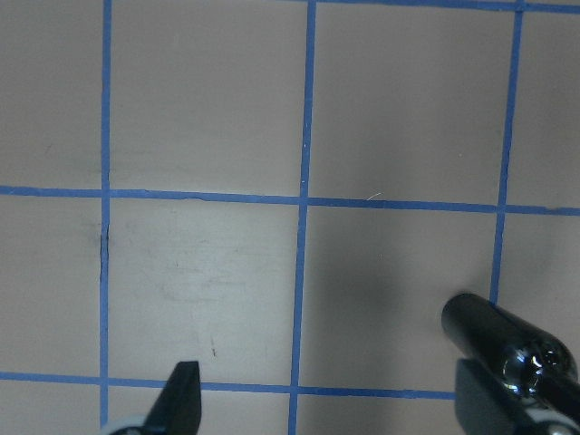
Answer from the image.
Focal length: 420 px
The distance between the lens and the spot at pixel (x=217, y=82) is 50 cm.
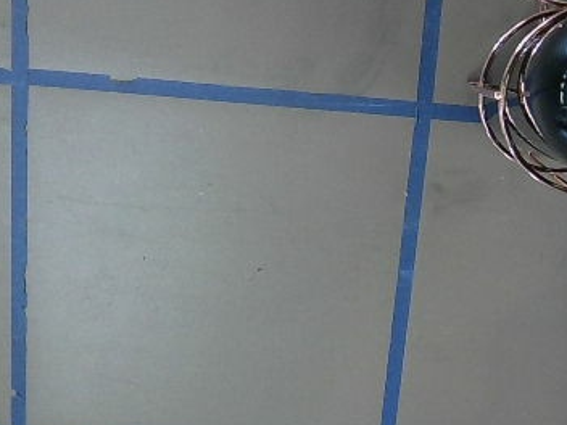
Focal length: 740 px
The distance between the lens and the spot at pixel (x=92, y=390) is 51 cm.
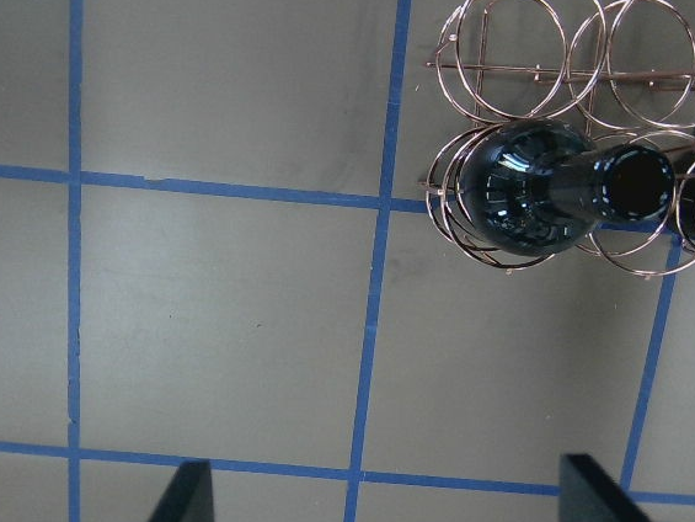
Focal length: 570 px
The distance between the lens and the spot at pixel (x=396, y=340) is 47 cm.
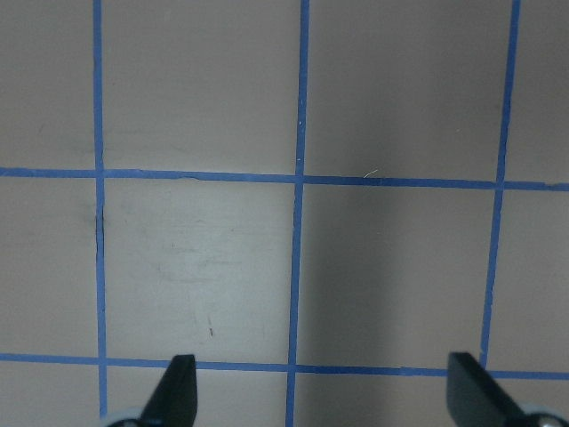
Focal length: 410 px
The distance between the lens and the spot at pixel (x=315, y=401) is 53 cm.
